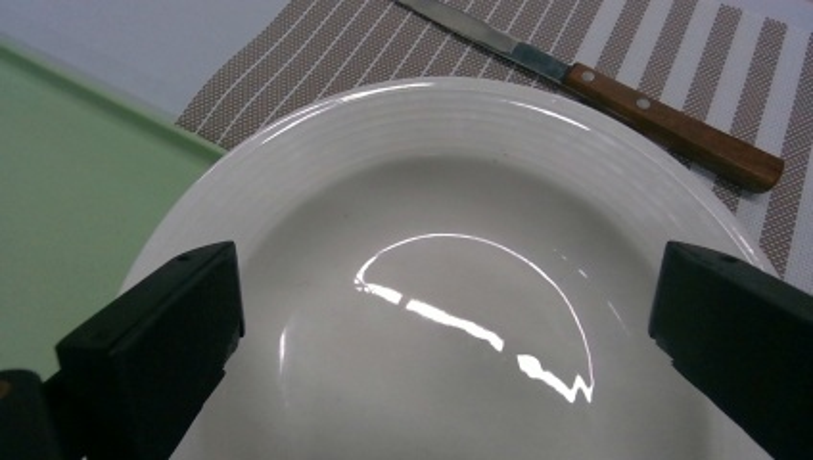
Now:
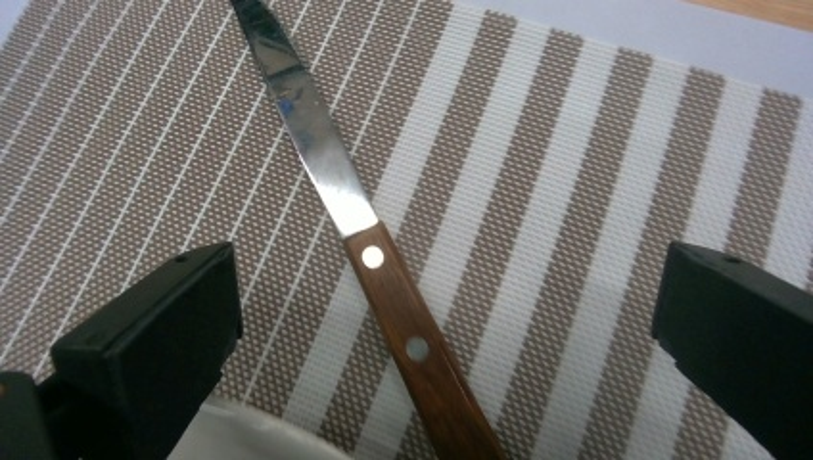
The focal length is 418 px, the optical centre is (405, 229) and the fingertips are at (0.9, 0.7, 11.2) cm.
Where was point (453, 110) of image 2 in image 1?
[617, 29]
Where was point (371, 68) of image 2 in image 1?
[551, 25]
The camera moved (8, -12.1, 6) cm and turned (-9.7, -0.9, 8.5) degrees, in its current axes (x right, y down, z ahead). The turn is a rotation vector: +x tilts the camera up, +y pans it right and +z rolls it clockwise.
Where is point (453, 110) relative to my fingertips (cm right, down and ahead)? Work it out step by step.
Same point in image 1: (617, 29)
Lens distortion: small
Without the rotation = (617, 29) rotated by (9.7, 0.9, -8.5) degrees = (608, -104)
Disparity in y = -104 − 110 = -214 px
Pixels from centre = -104 − 229 = -333 px
Depth = (focal length × move down − pixels from centre × move ahead) / disparity = (418 × (-12.1) − (-333) × 6) / (-214) = (-5057.8 − (-1998)) / (-214) = -3059.8 / (-214) = 14.3 cm
Right of the camera = (x − centre x) × depth / focal length = (453 − 405) × 14.3 / 418 = 1.6 cm
Down from the camera = (y − centre y) × depth / focal length = (110 − 229) × 14.3 / 418 = -4.1 cm
Offset = (right, down, depth) − fingertips = (1.6, -4.1, 14.3) − (0.9, 0.7, 11.2) = (0.7, -4.8, 3.1) cm
Between the fingers? no
